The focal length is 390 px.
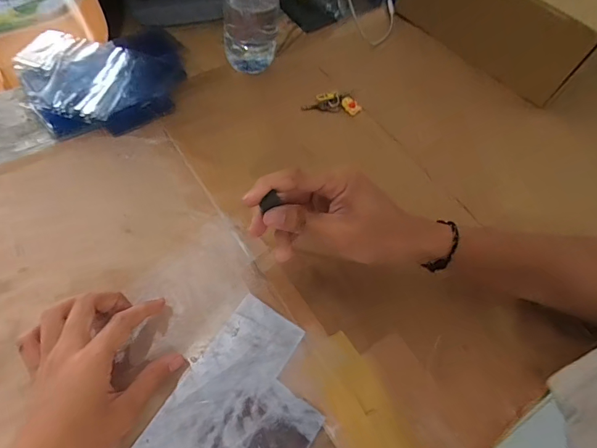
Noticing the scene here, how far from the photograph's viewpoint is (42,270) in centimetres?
32.7

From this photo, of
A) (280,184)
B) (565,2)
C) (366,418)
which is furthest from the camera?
(565,2)

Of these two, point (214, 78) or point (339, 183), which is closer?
point (339, 183)

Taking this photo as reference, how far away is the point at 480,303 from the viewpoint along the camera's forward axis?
367mm

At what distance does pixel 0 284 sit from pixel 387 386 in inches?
13.49

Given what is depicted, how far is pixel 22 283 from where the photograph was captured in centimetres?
31.8

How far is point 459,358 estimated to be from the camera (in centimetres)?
34.9

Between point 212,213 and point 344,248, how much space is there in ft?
0.486

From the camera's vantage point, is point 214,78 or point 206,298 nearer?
point 206,298

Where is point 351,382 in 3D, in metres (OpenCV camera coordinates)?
(0.042, 0.129, 0.320)

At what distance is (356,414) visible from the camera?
310mm

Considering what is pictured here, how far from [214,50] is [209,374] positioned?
415mm

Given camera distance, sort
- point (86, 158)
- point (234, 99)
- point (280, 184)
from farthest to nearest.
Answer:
1. point (234, 99)
2. point (86, 158)
3. point (280, 184)

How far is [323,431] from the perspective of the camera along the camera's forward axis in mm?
301

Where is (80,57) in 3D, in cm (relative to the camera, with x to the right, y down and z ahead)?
(-25.5, -19.4, 42.8)

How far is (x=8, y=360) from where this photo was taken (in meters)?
0.286

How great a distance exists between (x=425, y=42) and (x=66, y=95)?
46.4 cm

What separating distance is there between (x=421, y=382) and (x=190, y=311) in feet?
0.672

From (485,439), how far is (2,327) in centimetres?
40.4

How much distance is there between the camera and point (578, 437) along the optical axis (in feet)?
1.035

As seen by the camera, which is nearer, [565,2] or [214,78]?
[214,78]

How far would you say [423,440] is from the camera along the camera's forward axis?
31.7 cm

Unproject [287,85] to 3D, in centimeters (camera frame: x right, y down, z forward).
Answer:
(-1.6, -17.9, 50.1)
